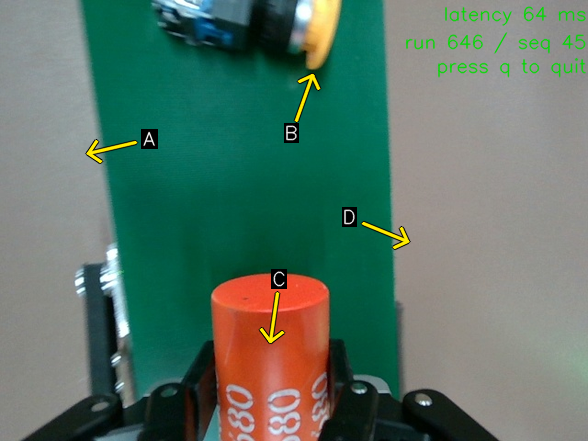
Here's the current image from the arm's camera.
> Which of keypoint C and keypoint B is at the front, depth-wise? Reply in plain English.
Keypoint C is closer.
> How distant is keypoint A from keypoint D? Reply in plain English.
The distance is about 9.5 inches.
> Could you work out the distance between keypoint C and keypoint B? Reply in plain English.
~5.4 inches
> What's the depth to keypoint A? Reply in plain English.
About 8.9 inches from the camera.
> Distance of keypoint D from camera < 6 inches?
No.
